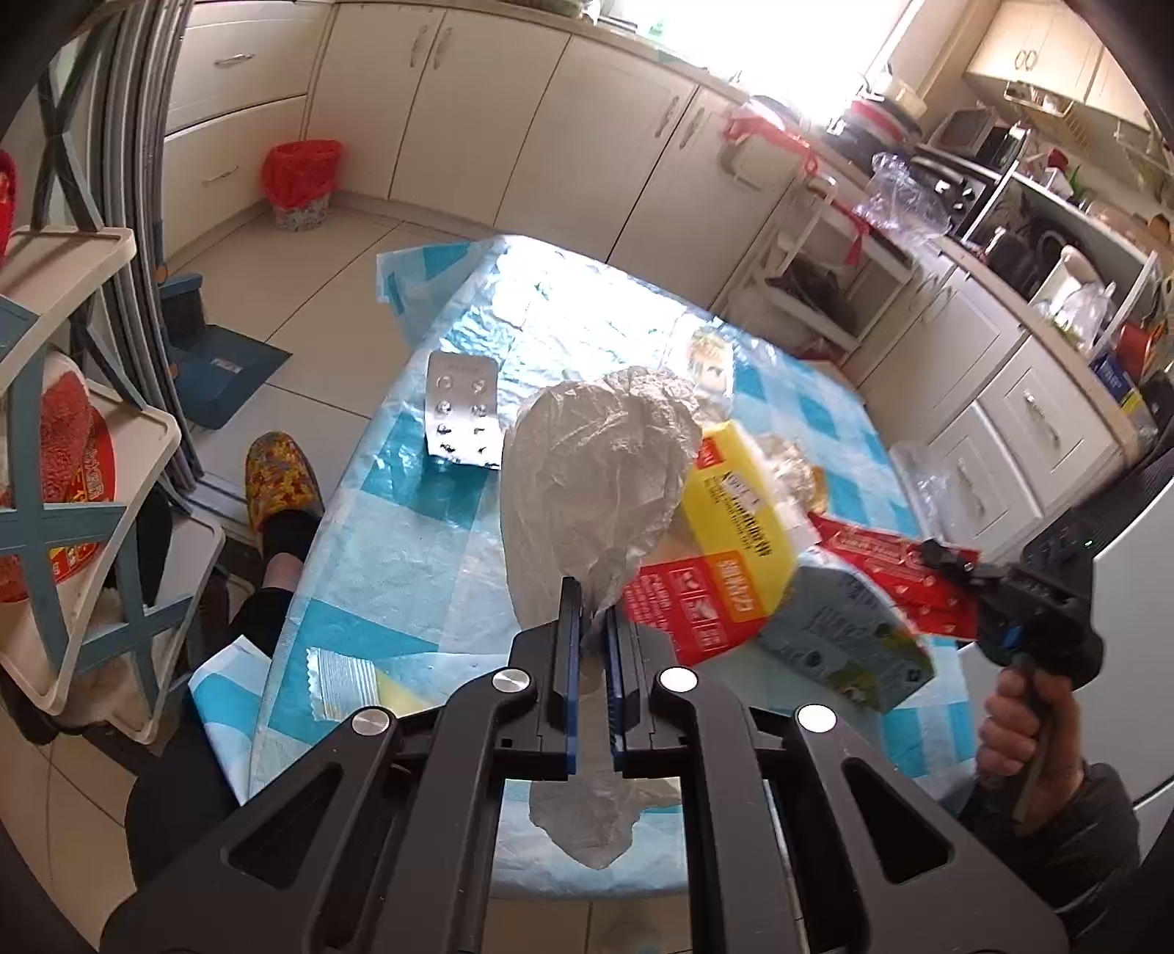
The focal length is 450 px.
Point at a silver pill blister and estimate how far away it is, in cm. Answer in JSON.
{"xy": [460, 412], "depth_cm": 24.6}
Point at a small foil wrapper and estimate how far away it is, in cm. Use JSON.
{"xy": [340, 675], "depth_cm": 12.8}
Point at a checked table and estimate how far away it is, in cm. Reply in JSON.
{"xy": [412, 541], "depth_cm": 18.8}
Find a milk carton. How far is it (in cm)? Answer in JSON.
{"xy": [843, 630], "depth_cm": 20.7}
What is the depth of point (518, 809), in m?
0.13
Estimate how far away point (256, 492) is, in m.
0.48
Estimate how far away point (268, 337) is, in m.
0.75
